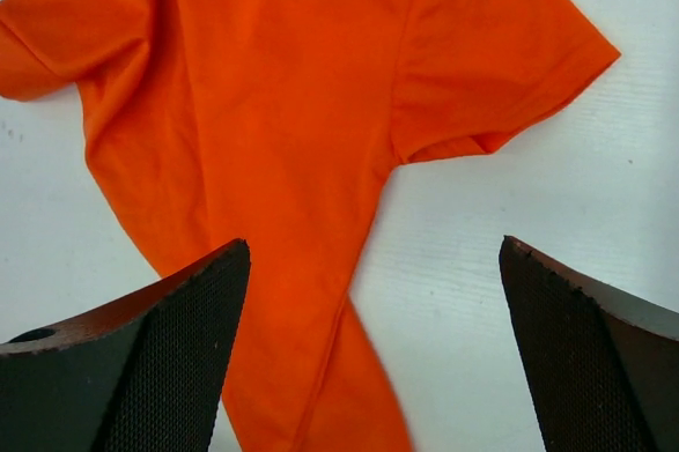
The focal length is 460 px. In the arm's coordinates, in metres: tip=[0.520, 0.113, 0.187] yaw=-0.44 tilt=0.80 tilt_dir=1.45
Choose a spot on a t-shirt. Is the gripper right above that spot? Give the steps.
T-shirt: pixel (268, 52)
Where the gripper would land: (455, 178)
Gap right in the image ≈ -0.133 m
Gap up in the image ≈ 0.089 m
Image right, in the arm's axes = (cos(yaw), sin(yaw)) = (cos(-0.44), sin(-0.44)) = (0.905, -0.426)
Image up, in the arm's axes = (-sin(yaw), cos(yaw)) = (0.426, 0.905)
Move = gap right × image right + gap up × image up = -0.133 × (0.905, -0.426) + 0.089 × (0.426, 0.905) = (-0.082, 0.137) m
New position = tip + move = (0.520, 0.113) + (-0.082, 0.137) = (0.438, 0.250) m
Distance to move = √((-0.082)² + 0.137²) = 0.160 m
Lined up (within 0.02 m)? 0.160 ≥ 0.02, so no
